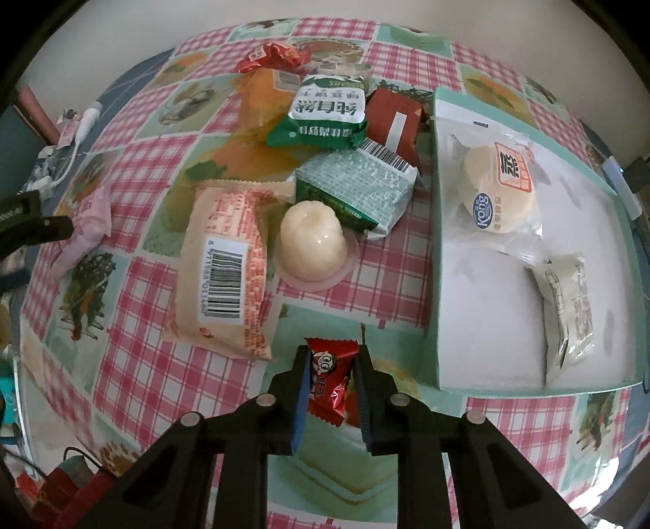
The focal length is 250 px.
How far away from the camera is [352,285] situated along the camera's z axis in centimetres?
13.7

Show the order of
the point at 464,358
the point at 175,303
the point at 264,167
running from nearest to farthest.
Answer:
the point at 175,303 < the point at 464,358 < the point at 264,167

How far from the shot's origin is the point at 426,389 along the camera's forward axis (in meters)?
0.120

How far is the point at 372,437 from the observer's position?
6.5cm

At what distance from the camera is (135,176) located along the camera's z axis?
0.546 ft

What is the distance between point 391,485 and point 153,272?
0.197 metres

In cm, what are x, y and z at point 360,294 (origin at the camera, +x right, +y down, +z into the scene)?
(1.7, 0.4, 13.5)

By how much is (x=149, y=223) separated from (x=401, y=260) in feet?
0.601

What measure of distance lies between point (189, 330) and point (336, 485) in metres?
0.108

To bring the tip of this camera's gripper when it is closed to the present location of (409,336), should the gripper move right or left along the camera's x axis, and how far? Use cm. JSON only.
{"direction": "right", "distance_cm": 4.2}

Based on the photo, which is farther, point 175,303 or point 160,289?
point 160,289

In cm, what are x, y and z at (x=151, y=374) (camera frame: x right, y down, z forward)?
(-11.2, 5.5, 12.2)

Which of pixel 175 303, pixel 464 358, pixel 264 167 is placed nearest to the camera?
pixel 175 303

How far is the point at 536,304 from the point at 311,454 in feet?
0.556

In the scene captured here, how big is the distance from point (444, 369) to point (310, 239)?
0.319 feet

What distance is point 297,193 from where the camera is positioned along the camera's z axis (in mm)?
136

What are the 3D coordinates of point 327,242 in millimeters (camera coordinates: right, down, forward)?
(-1, -20, 111)

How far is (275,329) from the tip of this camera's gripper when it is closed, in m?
0.033

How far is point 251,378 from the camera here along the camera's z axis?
12.3cm

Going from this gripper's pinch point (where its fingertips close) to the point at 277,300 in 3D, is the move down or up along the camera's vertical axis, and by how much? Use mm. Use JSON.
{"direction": "up", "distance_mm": 29}

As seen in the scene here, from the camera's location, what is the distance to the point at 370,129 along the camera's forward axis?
138mm

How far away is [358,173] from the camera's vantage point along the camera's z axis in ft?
0.408

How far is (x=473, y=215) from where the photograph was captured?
11.3 centimetres

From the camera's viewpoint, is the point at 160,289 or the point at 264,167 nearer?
the point at 160,289

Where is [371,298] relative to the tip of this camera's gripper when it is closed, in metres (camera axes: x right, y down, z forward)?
(0.022, -0.030, 0.005)

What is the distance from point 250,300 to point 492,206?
0.438 feet
